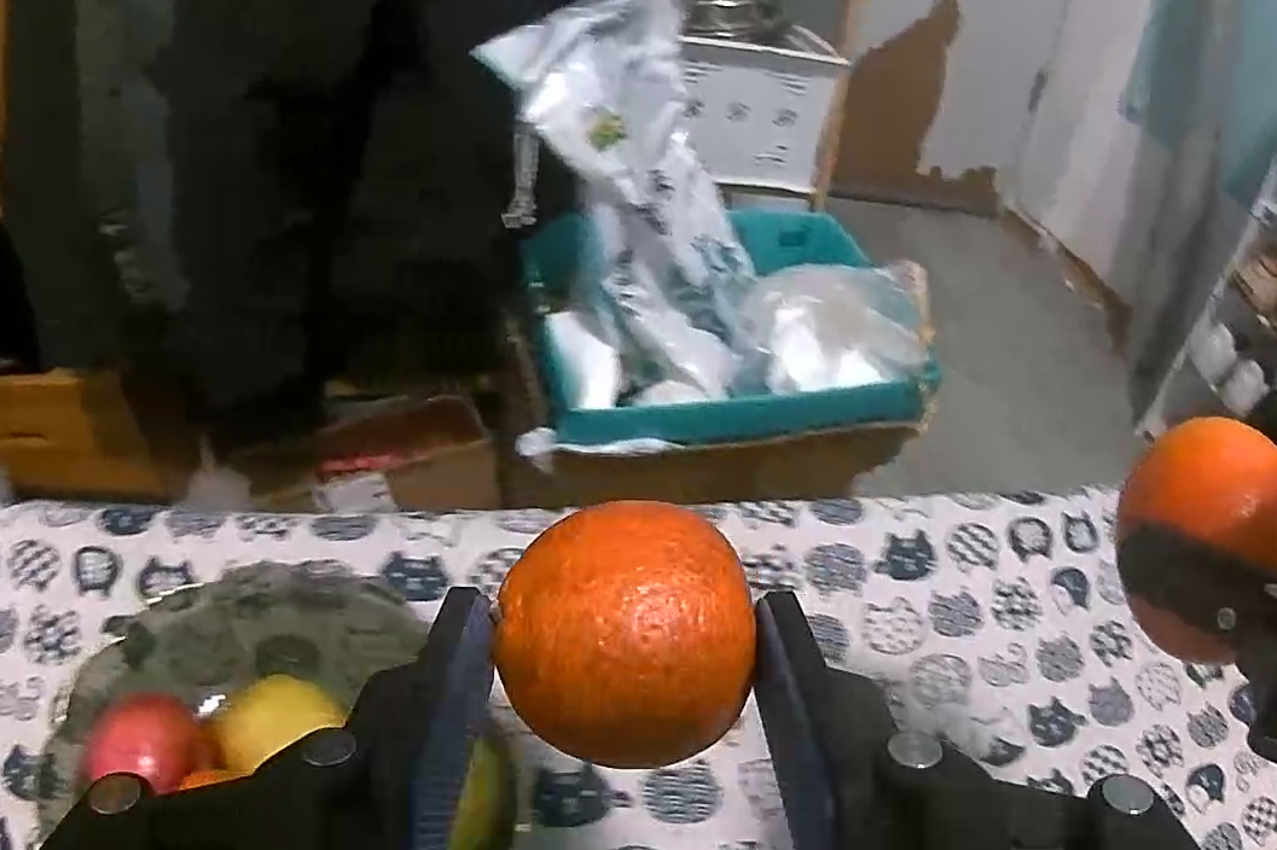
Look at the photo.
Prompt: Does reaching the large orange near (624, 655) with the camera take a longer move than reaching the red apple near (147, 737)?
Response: no

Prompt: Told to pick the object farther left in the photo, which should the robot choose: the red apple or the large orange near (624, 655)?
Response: the red apple

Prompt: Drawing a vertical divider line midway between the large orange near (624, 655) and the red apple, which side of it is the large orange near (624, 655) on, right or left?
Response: right

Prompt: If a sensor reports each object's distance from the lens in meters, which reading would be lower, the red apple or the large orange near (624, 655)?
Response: the large orange

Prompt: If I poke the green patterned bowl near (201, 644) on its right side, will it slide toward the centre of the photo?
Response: no

